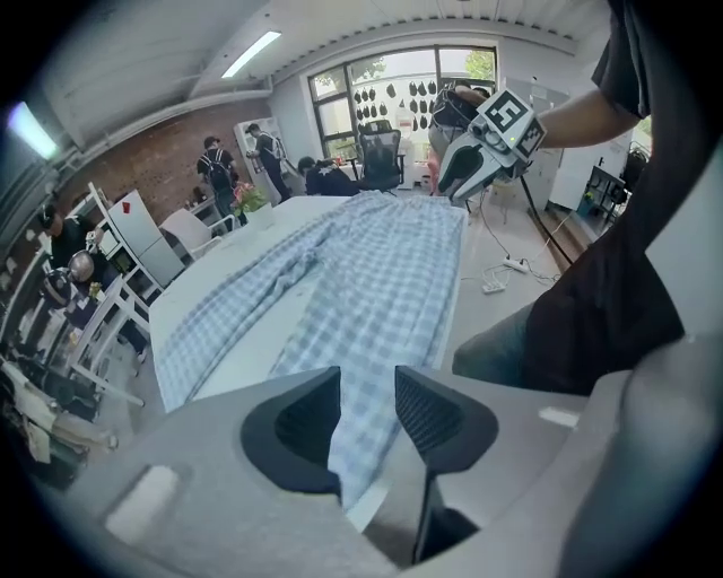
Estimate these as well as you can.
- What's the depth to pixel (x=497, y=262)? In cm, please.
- 128.2 cm
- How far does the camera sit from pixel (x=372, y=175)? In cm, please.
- 196.3 cm
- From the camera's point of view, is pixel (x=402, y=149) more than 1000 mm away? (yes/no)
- yes
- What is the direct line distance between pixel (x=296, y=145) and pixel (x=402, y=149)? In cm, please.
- 268.9 cm
